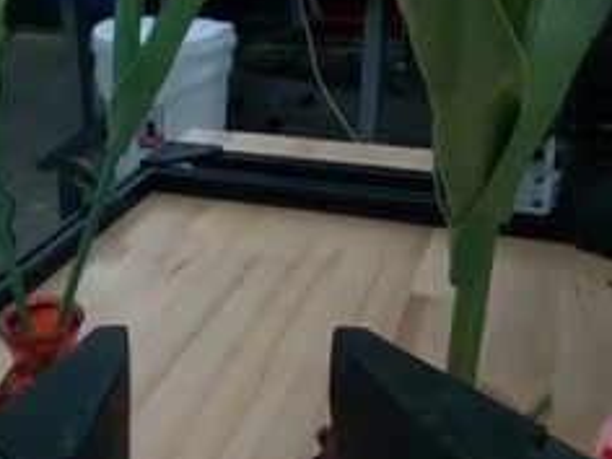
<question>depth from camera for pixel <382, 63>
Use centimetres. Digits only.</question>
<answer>297.6</answer>
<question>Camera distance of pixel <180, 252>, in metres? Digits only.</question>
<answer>0.638</answer>
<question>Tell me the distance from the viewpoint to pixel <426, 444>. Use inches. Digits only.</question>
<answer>3.1</answer>
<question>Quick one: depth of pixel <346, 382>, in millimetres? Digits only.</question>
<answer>99</answer>
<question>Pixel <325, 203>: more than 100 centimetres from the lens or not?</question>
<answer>No.</answer>
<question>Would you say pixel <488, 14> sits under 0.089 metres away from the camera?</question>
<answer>No.</answer>
